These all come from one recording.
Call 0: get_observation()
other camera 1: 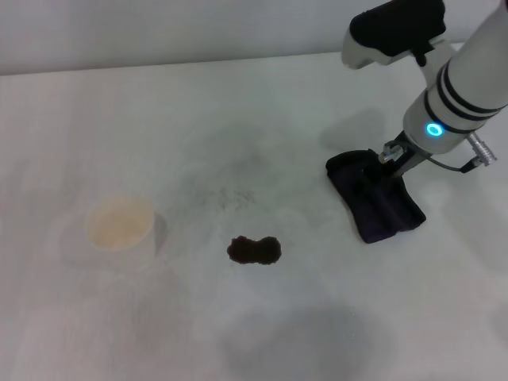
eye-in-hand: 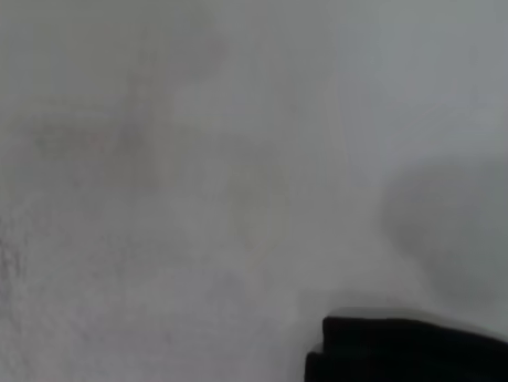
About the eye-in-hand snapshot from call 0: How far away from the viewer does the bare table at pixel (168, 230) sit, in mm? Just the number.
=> 299
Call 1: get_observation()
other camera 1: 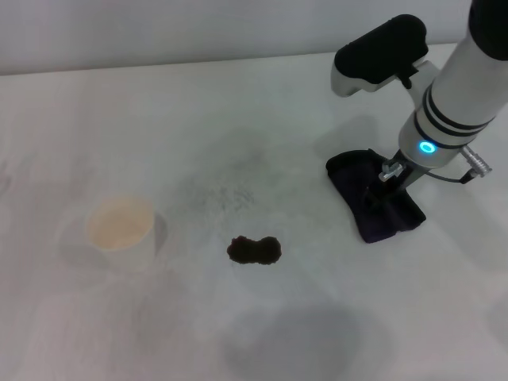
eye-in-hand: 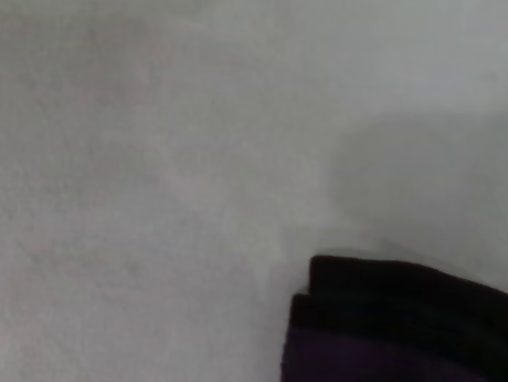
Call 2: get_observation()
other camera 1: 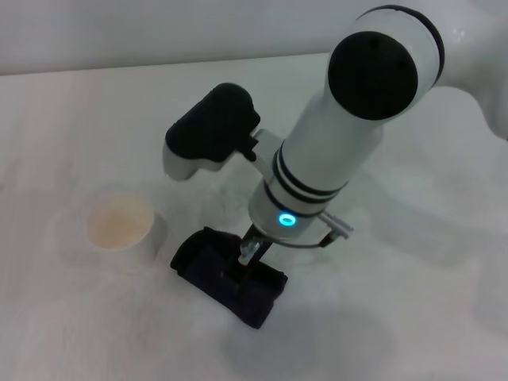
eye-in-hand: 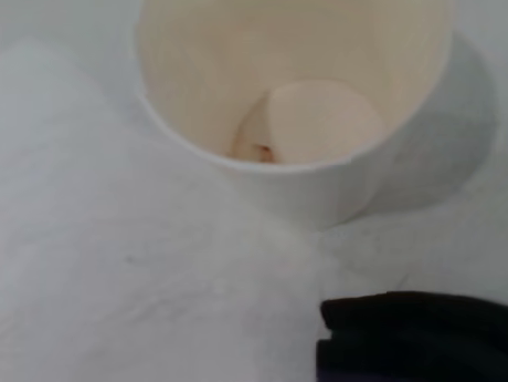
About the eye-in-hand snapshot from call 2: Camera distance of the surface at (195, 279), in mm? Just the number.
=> 203
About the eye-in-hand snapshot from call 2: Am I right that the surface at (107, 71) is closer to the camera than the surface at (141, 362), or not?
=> no
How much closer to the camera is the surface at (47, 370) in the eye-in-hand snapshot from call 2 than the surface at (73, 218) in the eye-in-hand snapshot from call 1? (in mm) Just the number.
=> 60
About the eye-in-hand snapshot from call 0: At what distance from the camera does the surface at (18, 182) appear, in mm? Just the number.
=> 294
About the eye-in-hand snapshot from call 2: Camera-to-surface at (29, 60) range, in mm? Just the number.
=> 243
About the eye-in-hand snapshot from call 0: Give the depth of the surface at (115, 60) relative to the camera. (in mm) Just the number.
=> 304
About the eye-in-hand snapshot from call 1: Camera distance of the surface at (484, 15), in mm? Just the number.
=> 294
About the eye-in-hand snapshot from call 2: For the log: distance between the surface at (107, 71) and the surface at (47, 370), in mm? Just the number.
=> 102
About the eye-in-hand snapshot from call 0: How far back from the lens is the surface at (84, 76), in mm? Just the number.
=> 302
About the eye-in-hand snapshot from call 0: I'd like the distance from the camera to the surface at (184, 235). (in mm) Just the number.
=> 299
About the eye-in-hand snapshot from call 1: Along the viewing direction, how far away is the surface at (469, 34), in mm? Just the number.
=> 293
